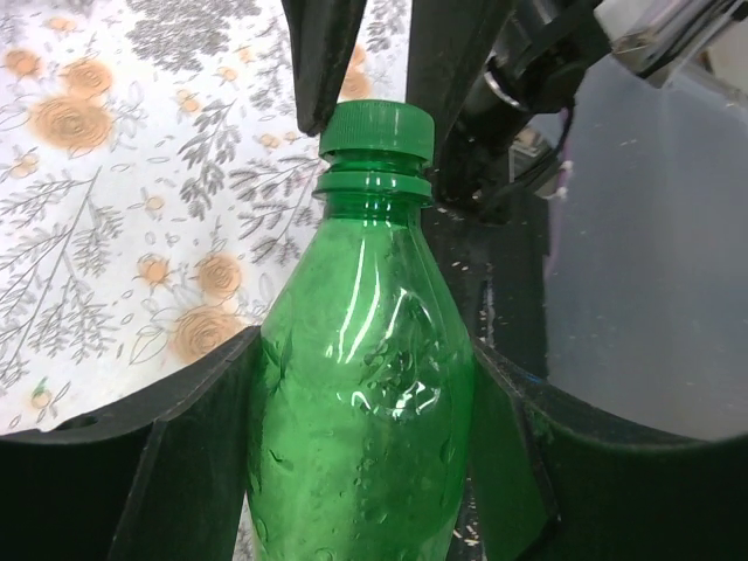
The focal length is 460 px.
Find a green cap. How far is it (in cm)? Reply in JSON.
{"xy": [367, 123], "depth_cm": 10.7}
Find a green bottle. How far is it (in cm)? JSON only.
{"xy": [362, 406], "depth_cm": 9.6}
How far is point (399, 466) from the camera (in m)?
0.098
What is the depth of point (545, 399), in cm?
8.9
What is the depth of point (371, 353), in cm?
9.9
